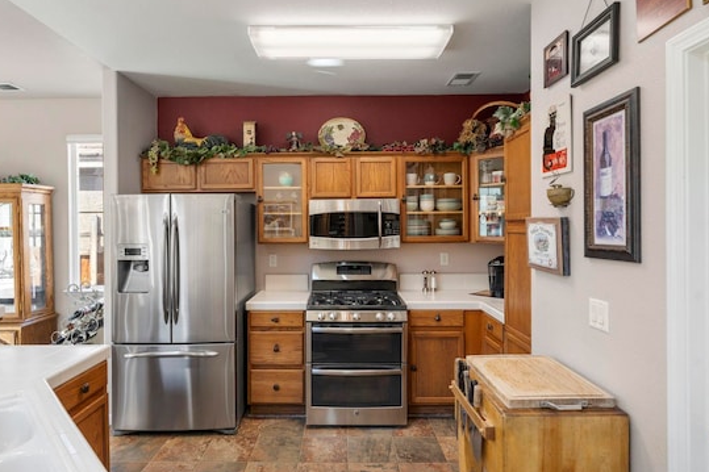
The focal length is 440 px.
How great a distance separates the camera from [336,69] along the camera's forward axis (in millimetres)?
3174

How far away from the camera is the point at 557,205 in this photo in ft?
6.33

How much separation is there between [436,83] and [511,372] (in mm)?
2519

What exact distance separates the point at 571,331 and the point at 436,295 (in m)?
1.79

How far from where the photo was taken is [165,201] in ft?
10.1

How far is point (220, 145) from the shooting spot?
11.8 ft

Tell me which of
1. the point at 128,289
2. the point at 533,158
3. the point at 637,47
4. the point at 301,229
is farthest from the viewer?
the point at 301,229

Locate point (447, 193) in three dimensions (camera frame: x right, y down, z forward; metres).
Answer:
(0.78, -0.36, 3.75)

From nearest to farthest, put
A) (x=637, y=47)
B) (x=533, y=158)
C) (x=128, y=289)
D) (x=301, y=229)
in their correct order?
(x=637, y=47)
(x=533, y=158)
(x=128, y=289)
(x=301, y=229)

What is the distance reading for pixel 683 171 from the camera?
126 cm

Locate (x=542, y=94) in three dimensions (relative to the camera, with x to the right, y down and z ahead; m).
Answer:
(0.91, -0.69, 2.15)

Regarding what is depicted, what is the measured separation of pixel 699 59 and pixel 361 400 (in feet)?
9.07

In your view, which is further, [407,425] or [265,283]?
[265,283]

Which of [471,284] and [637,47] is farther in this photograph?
[471,284]

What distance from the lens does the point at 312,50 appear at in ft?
8.67

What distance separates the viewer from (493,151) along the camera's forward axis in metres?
3.23

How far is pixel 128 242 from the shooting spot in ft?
10.2

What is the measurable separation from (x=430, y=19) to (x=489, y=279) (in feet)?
6.86

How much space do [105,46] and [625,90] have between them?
9.32ft

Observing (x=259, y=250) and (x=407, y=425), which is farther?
(x=259, y=250)

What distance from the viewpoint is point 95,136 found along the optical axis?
405 cm

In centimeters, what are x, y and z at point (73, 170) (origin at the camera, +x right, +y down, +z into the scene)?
(-270, -63, 414)

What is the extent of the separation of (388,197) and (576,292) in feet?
6.52
